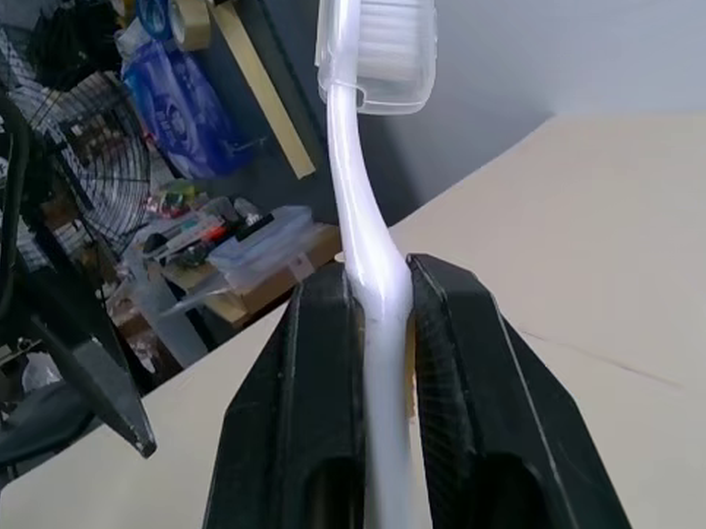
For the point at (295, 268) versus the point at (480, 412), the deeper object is the point at (295, 268).
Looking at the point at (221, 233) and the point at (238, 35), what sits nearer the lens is the point at (238, 35).
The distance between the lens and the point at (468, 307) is 74 mm.
